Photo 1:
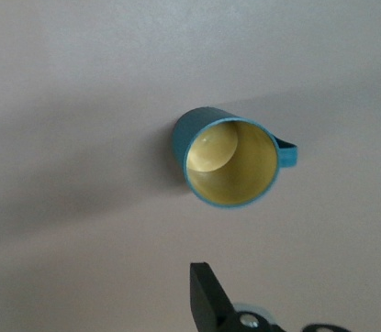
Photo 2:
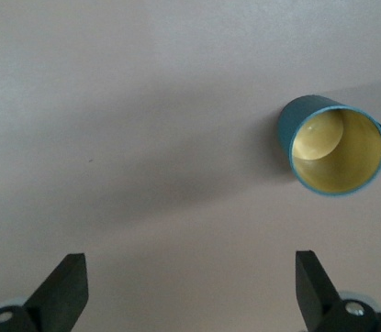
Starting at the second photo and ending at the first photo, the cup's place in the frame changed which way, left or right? left
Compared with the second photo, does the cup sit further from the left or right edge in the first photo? right
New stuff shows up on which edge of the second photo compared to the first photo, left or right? left
